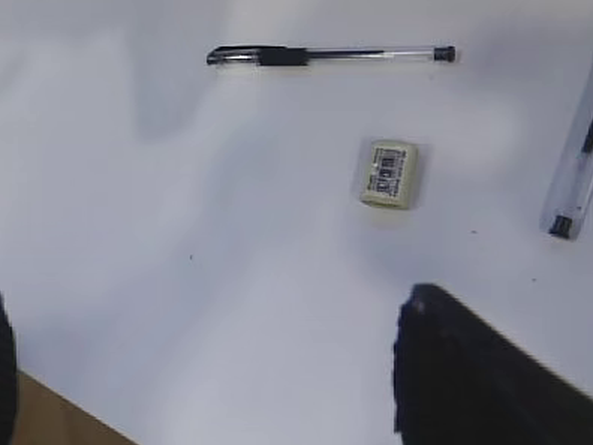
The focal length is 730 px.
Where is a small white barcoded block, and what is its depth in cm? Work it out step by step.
Position in the image: (391, 171)
Edge pixels: (385, 205), (396, 140)
Size in pixels = √((396 − 385)² + (205 − 140)²) = 66 px
Real size ≈ 3.4 cm
Distance = focal length × real size / size in pixels = 730 × 3.4 / 66 = 37.6 cm
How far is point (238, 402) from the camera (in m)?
0.384
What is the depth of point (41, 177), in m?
0.525
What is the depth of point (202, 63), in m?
0.474
